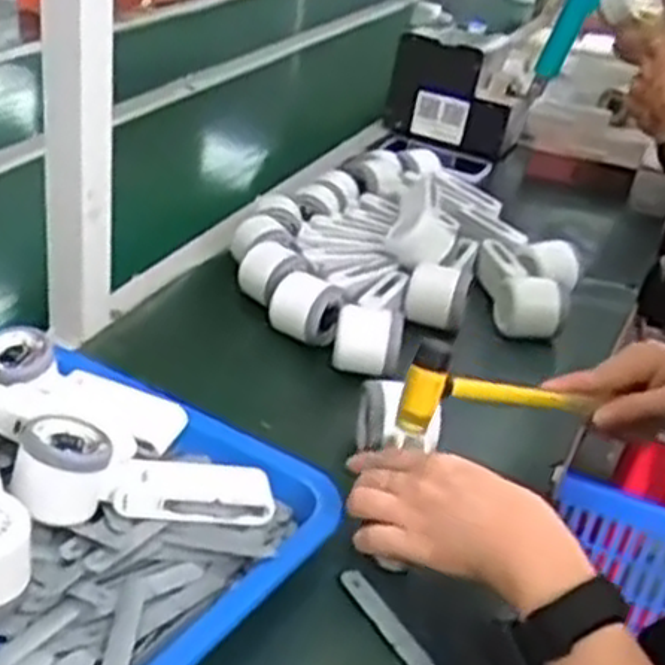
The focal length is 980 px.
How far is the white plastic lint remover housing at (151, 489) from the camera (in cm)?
63.8
